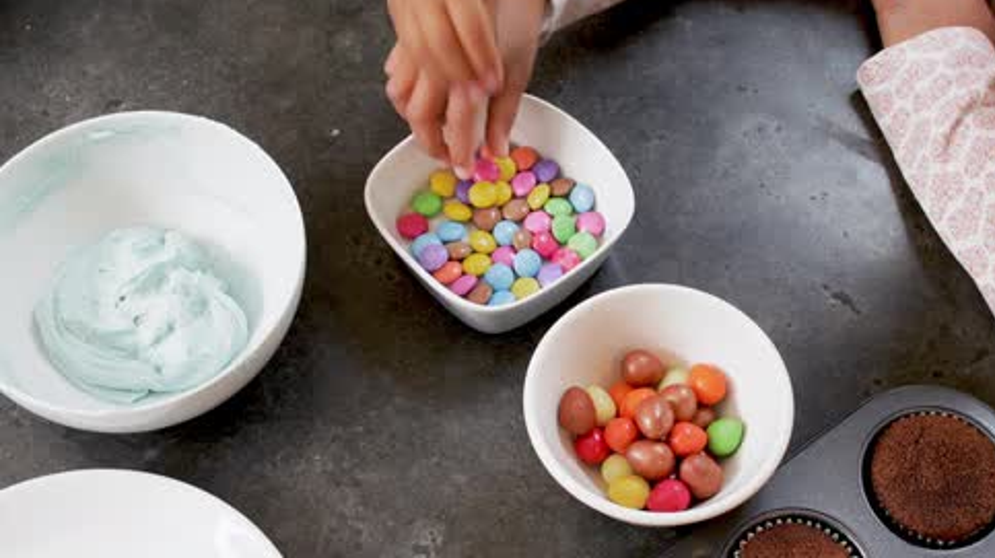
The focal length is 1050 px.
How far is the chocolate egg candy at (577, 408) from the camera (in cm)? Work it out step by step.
Opposite edges: (576, 386), (576, 437)
Actual size ≈ 3.3 cm
Size in the image = 437 − 386 = 51 px
Distance from the camera = focal length × actual size ÷ size in the image = 1050 × 3.3 ÷ 51 = 67.9 cm
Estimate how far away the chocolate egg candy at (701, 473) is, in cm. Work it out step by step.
Opposite edges: (686, 457), (715, 494)
Actual size ≈ 3.0 cm
Size in the image = √((715 − 686)² + (494 − 457)²) = 47 px
Distance from the camera = focal length × actual size ÷ size in the image = 1050 × 3.0 ÷ 47 = 67.0 cm
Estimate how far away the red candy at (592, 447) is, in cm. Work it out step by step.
Opposite edges: (585, 433), (600, 465)
Actual size ≈ 2.3 cm
Size in the image = √((600 − 585)² + (465 − 433)²) = 35 px
Distance from the camera = focal length × actual size ÷ size in the image = 1050 × 2.3 ÷ 35 = 69.0 cm
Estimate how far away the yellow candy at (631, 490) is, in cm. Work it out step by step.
Opposite edges: (606, 491), (650, 491)
Actual size ≈ 2.7 cm
Size in the image = 650 − 606 = 44 px
Distance from the camera = focal length × actual size ÷ size in the image = 1050 × 2.7 ÷ 44 = 64.4 cm
